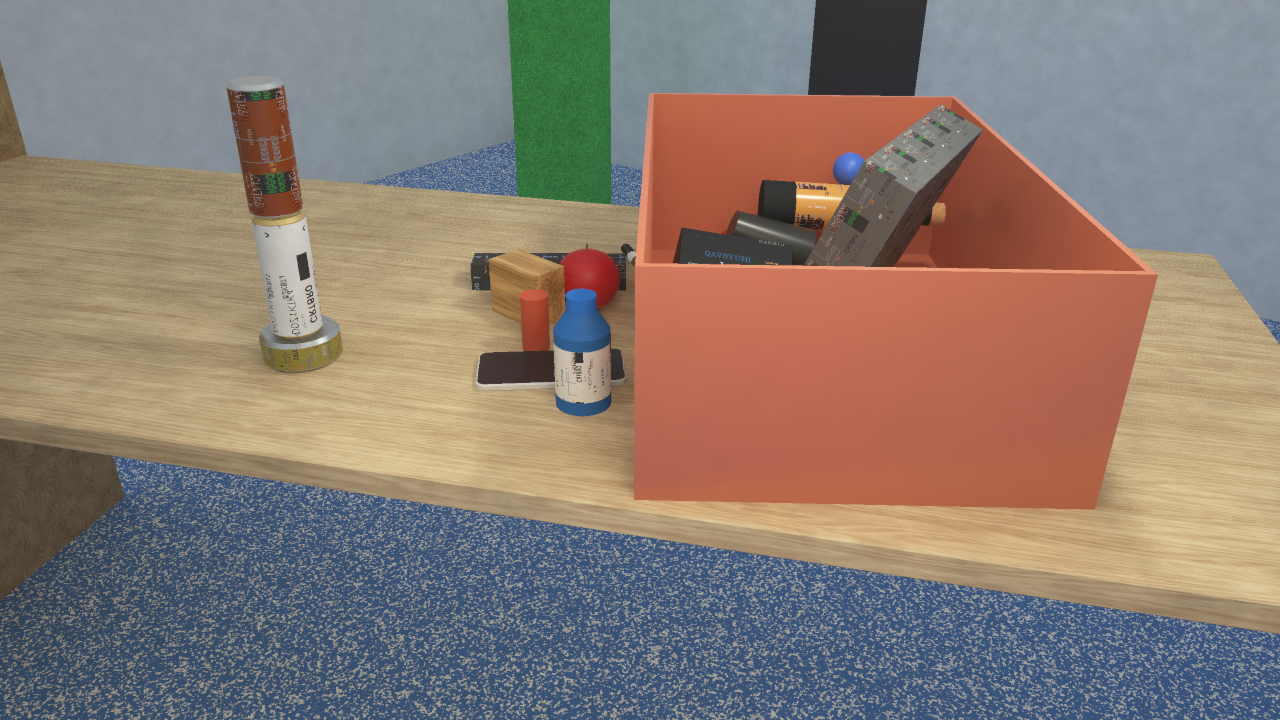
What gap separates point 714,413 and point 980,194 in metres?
0.535

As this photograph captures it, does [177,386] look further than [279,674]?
No

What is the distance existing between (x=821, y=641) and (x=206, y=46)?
2.967 meters

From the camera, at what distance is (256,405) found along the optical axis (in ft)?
3.301

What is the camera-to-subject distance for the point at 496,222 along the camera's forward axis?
4.906ft

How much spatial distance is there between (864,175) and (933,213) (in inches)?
14.91

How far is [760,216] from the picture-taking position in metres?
1.217

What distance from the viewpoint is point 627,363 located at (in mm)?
1093

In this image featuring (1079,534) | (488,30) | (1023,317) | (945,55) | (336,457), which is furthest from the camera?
(488,30)

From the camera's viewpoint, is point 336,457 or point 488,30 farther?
point 488,30

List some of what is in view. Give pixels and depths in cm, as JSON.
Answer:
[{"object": "block", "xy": [523, 278], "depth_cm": 114.6}, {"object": "box", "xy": [895, 193], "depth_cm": 89.5}]

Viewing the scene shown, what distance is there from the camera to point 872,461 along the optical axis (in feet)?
2.759

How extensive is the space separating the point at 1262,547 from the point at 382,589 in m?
1.508

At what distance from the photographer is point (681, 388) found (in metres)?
0.813

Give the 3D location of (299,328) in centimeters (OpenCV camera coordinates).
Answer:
(-36.3, -3.4, 105.4)

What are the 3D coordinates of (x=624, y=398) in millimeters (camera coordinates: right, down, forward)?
(-16, 40, 1024)

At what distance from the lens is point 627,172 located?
4317 millimetres

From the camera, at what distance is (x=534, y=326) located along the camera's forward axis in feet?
3.597
